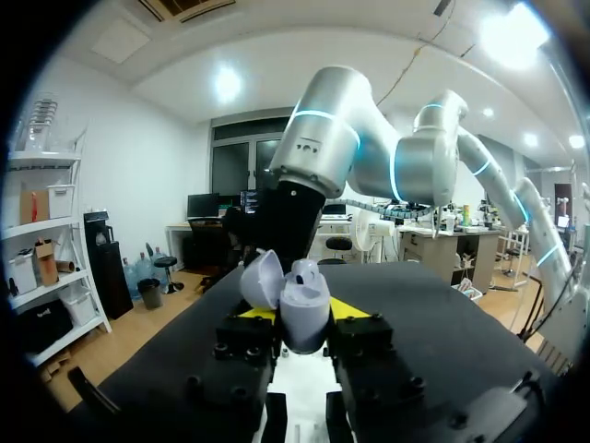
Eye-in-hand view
Question: Check the length of the lid seen at (261, 278). Tell me briefly.
Answer: Roughly 1.3 in at its longest.

Question: What is the depth value of the case seen at (306, 305)? Answer in a sentence.
Answer: It's 3.4 in away.

